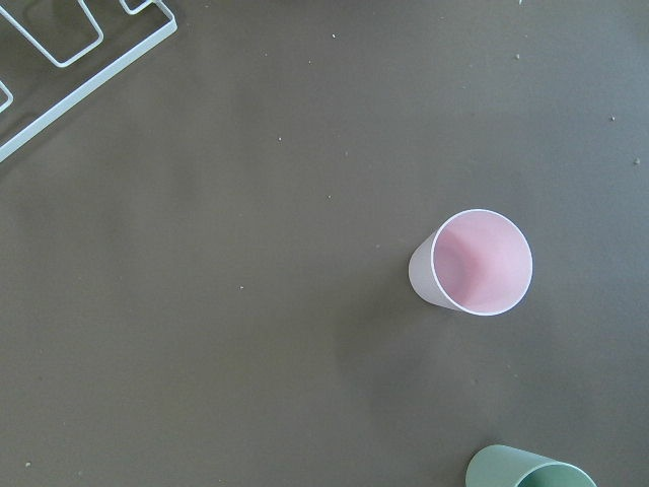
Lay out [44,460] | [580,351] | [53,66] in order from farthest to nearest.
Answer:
[580,351] → [53,66] → [44,460]

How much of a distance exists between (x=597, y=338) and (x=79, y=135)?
1.592 ft

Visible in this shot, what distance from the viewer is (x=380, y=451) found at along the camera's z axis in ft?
1.275

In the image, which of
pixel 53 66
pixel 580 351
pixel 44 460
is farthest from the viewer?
pixel 580 351

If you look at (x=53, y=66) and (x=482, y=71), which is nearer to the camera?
(x=53, y=66)

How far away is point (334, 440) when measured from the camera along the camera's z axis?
38.4cm

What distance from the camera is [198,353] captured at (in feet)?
1.237

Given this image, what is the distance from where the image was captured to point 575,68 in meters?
0.465

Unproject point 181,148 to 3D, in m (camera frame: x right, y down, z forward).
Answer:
(-0.121, -0.082, 0.396)

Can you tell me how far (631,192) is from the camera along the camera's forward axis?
457mm

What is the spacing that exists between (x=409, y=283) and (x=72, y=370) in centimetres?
27.9

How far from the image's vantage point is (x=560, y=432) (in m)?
0.414

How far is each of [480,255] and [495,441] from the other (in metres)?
0.161

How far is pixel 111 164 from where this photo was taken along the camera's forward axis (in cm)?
38.6

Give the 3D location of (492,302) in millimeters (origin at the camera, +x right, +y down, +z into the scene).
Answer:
(127, 43, 358)

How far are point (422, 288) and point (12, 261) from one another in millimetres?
323

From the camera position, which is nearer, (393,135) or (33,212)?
(33,212)

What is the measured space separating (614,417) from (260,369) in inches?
12.61

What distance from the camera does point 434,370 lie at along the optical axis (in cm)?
40.4

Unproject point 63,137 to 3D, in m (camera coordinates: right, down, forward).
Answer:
(-0.213, -0.089, 0.383)

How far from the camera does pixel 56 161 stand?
380 mm

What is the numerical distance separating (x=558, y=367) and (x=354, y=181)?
0.810 feet
